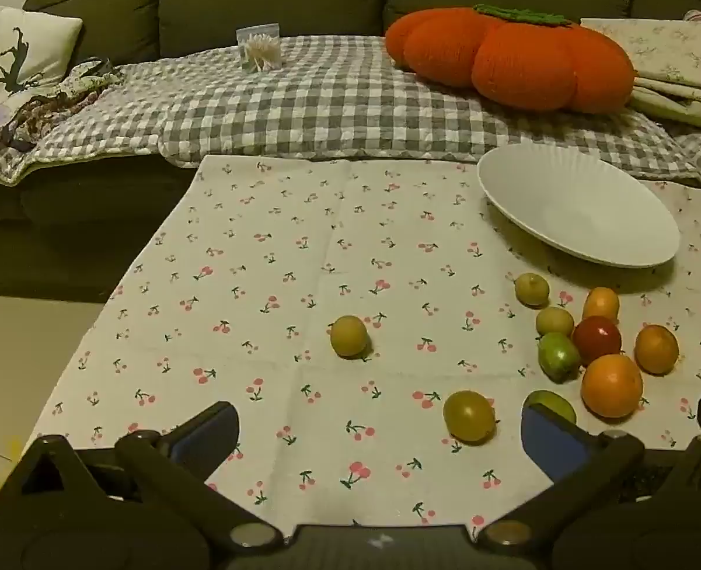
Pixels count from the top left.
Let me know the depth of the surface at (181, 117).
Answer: 20.0 inches.
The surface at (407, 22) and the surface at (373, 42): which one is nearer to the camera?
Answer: The surface at (407, 22).
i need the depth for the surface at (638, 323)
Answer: 11.4 inches.
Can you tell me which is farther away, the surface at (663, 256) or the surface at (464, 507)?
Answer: The surface at (663, 256).
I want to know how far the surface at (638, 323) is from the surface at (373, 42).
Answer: 28.9 inches.
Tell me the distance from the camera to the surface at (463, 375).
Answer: 10.6 inches.
